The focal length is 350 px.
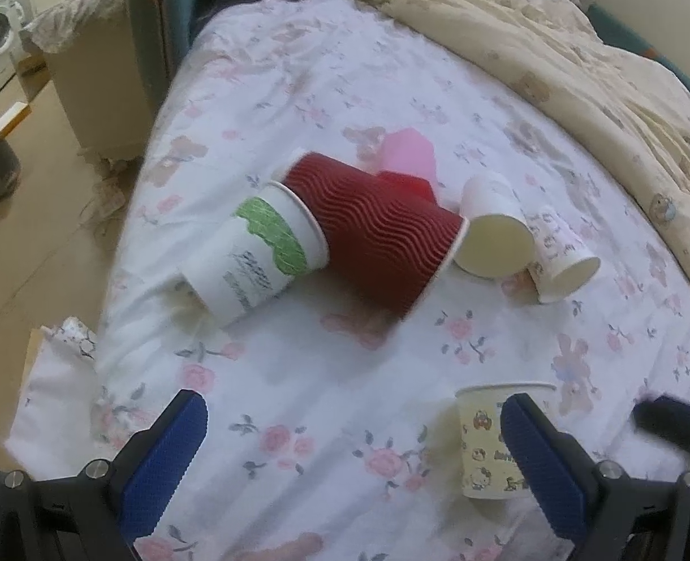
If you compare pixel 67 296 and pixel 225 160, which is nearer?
pixel 225 160

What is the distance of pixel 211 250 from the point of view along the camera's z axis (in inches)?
7.68

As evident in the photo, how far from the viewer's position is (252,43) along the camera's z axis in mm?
414

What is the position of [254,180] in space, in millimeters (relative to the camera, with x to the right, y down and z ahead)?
(-79, -88, 288)

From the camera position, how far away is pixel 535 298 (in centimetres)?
29.2

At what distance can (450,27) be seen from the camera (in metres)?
0.502

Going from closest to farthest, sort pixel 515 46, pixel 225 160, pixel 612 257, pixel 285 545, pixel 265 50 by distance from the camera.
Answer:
pixel 285 545
pixel 225 160
pixel 612 257
pixel 265 50
pixel 515 46

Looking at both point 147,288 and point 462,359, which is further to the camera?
point 462,359

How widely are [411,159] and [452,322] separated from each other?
5.35 inches

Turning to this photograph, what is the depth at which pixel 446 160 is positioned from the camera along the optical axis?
0.365 meters

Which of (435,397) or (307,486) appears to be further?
(435,397)

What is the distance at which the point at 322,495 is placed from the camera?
178mm

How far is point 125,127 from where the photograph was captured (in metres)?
0.697

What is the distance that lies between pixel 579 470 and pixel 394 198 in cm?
18.5

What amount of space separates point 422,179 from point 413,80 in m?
0.292

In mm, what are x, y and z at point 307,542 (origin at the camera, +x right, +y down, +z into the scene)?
(-22, 150, 158)

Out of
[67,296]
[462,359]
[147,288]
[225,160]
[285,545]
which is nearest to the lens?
[285,545]

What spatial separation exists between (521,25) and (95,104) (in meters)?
1.038

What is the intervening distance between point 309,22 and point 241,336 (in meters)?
0.545

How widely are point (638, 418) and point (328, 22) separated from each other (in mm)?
722

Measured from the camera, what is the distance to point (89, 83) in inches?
21.35

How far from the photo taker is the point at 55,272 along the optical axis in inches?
27.86

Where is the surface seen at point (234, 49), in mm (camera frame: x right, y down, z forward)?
(-157, -328, 397)
